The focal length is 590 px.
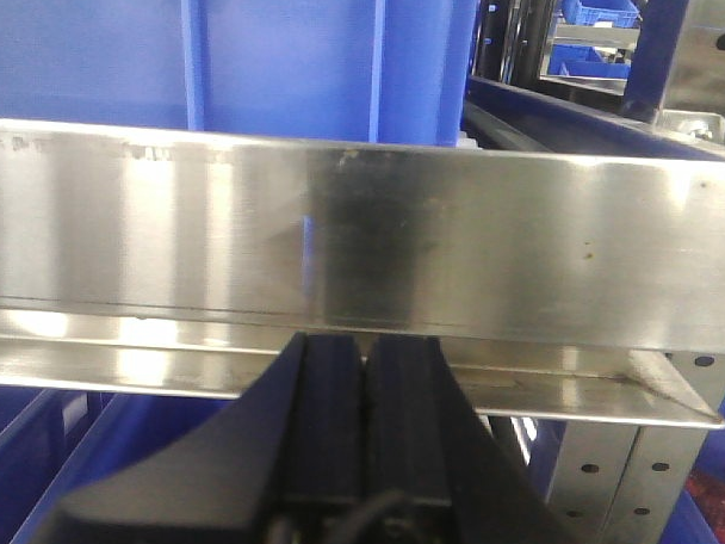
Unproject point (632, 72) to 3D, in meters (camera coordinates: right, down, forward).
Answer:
(0.149, -0.111, 0.327)

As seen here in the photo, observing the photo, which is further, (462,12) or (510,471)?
(462,12)

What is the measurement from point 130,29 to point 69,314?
111mm

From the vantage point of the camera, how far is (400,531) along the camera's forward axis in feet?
0.227

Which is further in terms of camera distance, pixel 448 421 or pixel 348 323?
pixel 348 323

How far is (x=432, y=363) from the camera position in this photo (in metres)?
0.104

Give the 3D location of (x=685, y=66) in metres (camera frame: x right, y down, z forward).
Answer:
(0.160, -0.102, 0.293)

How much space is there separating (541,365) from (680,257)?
0.067 m

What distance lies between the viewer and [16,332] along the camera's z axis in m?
0.240

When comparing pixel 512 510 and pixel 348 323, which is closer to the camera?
pixel 512 510

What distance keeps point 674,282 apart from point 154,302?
0.193m

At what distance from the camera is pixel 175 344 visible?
0.238m

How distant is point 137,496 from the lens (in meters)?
0.062

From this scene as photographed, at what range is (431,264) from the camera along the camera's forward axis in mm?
200

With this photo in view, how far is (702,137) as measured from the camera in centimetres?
30.5

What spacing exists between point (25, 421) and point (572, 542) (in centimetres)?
73.0

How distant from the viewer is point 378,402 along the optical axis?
0.301 ft
